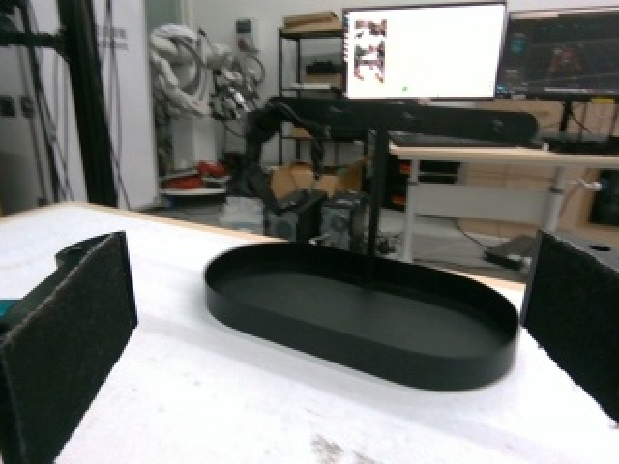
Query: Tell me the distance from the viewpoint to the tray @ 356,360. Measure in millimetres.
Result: 325
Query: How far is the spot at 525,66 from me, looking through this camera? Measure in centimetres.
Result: 168.3
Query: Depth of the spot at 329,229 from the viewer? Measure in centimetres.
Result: 191.9
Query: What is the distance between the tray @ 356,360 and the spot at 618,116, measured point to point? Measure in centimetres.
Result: 211.3
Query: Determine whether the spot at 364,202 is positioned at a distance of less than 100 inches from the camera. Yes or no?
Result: yes
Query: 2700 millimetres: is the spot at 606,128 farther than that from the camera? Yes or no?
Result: no
